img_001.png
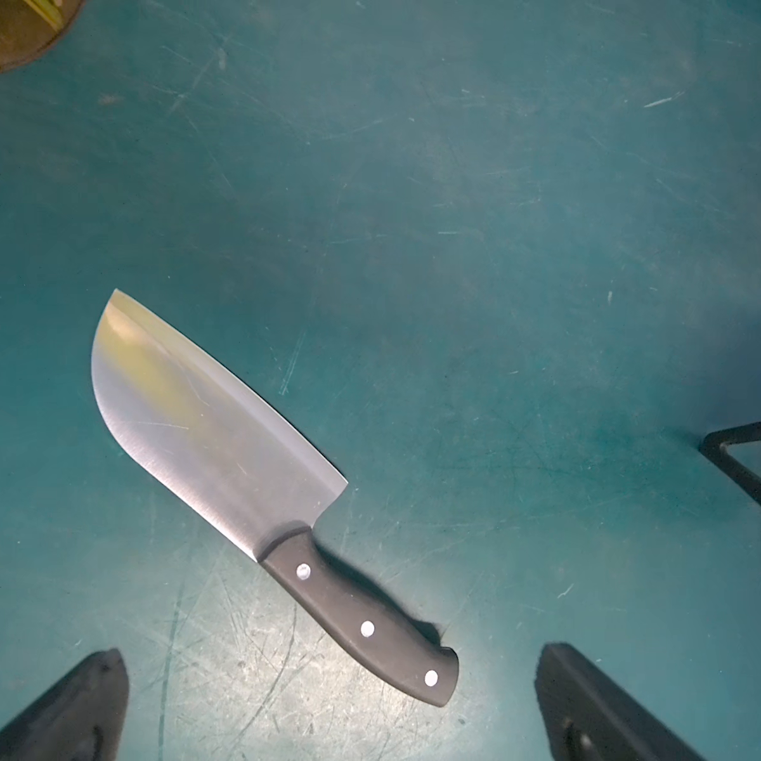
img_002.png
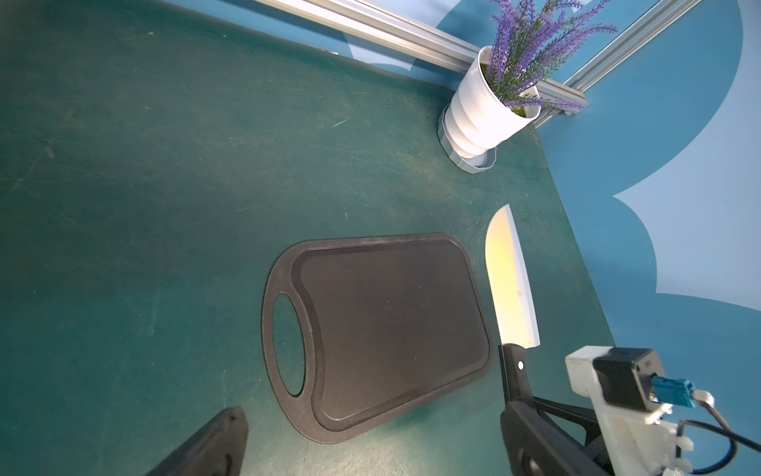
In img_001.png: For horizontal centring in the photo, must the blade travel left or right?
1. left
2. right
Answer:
2
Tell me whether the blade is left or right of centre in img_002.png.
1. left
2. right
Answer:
2
